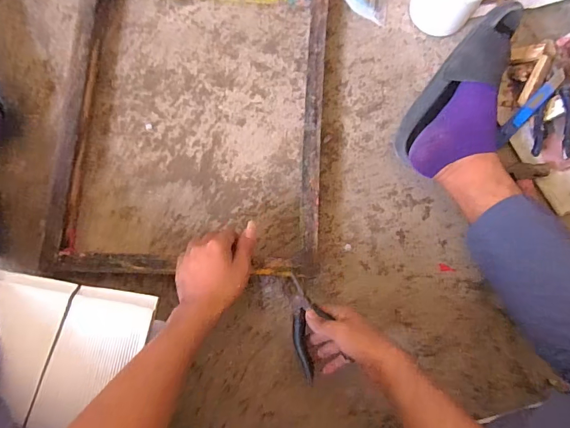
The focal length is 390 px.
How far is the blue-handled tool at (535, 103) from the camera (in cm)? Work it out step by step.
Opposite edges: (564, 73), (498, 141)
Physical size across the view ≈ 16.1 cm
Size in the image = √((564 − 498)² + (141 − 73)²) = 95 px
Depth = focal length × physical size / size in the image = 390 × 16.1 / 95 = 66.1 cm
